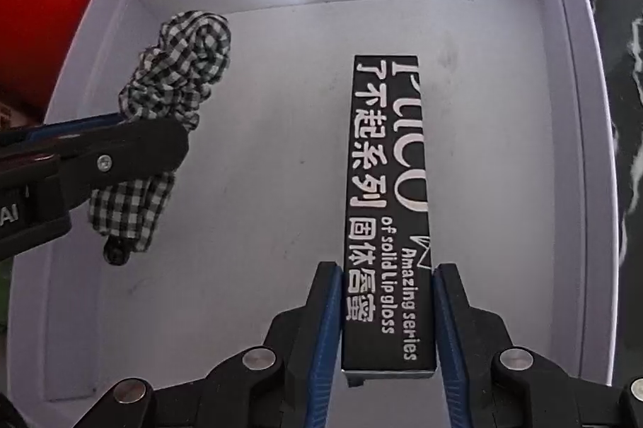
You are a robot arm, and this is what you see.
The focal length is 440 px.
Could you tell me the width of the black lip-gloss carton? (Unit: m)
roughly 0.024 m
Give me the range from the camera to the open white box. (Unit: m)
roughly 0.127 m
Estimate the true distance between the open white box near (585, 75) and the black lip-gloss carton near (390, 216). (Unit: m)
roughly 0.076 m
